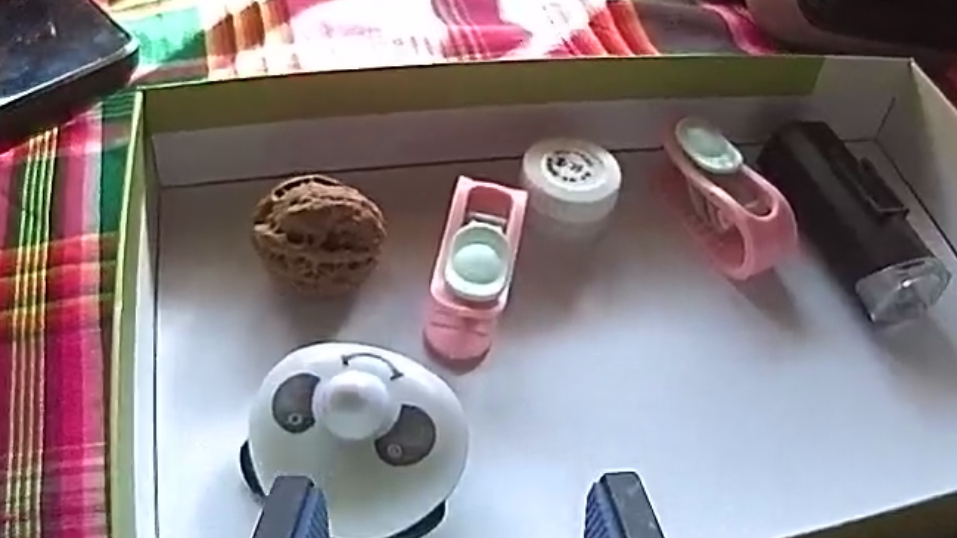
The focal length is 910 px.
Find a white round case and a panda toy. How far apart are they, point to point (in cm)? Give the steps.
White round case: at (572, 179), depth ≈ 23.4 cm
Panda toy: at (359, 441), depth ≈ 17.5 cm
Gap in the image plane ≈ 7.5 cm
Depth gap = 23.4 − 17.5 = 5.9 cm
Straight-line distance = √(gap in the image plane² + depth gap²) = √(7.5² + 5.9²) = 9.5 cm
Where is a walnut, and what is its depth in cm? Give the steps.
Pixel: (317, 230)
Edges: (255, 208), (377, 259)
Span in the image = √((377 − 255)² + (259 − 208)²) = 132 px
True span ≈ 3.2 cm
Distance from the camera = focal length × true span / span in the image = 910 × 3.2 / 132 = 22.1 cm
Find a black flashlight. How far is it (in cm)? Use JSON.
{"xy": [853, 220], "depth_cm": 23.5}
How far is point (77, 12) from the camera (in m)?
0.291
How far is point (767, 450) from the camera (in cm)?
20.4
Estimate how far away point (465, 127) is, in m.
0.253
